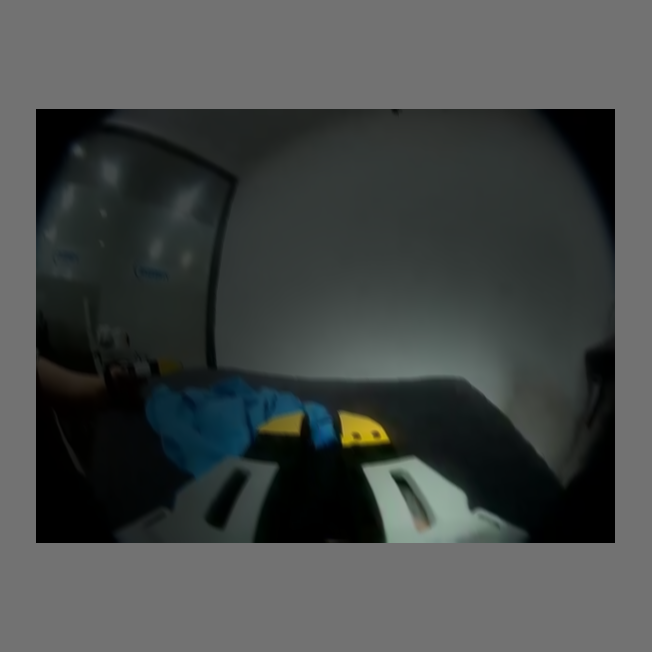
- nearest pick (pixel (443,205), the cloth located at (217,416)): The cloth located at (217,416).
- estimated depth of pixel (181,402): 16.8 cm.
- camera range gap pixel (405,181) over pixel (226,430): 42.9 cm.
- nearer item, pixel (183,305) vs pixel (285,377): Pixel (285,377).
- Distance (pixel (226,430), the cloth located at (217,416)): 1.7 cm.
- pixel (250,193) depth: 104.5 cm.
